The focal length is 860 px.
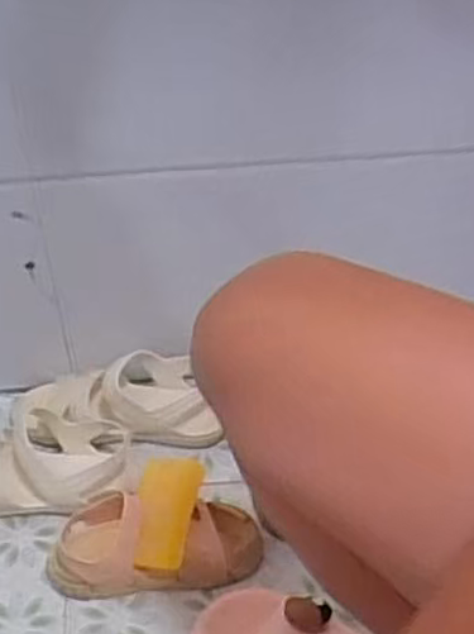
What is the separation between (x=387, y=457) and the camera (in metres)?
0.44

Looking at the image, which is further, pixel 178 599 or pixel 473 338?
pixel 178 599

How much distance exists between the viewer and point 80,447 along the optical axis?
94.6 cm

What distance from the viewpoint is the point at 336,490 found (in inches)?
17.63

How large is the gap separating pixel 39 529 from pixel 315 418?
1.811 feet

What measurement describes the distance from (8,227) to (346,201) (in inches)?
13.57

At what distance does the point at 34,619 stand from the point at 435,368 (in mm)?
552

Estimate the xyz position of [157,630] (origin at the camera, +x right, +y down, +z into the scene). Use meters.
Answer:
(-0.077, 0.305, 0.815)

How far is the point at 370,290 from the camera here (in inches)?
19.34

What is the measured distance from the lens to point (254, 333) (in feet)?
1.53

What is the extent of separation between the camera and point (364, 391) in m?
0.45

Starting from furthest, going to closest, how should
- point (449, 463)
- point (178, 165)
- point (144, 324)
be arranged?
point (144, 324) > point (178, 165) > point (449, 463)

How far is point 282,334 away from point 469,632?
0.593 ft

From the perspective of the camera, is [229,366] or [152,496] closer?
[229,366]

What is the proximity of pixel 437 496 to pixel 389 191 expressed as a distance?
497 mm

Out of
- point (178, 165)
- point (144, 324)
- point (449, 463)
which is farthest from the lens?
point (144, 324)

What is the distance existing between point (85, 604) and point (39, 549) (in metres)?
0.08

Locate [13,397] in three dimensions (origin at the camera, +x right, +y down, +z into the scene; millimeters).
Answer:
(-282, 103, 1066)

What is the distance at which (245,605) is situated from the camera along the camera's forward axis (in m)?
0.81

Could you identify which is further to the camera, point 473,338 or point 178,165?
point 178,165

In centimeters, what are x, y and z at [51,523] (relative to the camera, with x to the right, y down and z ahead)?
(-20.1, 22.3, 90.8)

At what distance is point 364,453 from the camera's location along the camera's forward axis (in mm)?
442

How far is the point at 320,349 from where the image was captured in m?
0.46
